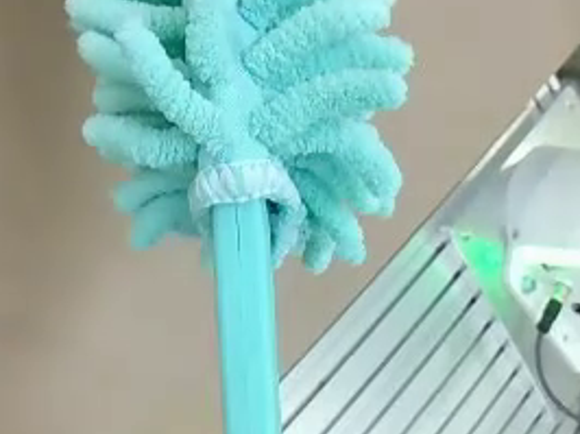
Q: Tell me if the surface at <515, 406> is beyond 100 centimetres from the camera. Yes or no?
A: No
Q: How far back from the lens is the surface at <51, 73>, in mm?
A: 343
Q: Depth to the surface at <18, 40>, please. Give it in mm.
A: 335
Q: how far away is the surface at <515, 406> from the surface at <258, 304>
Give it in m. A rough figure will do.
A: 0.66
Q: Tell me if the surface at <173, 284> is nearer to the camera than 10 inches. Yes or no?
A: No
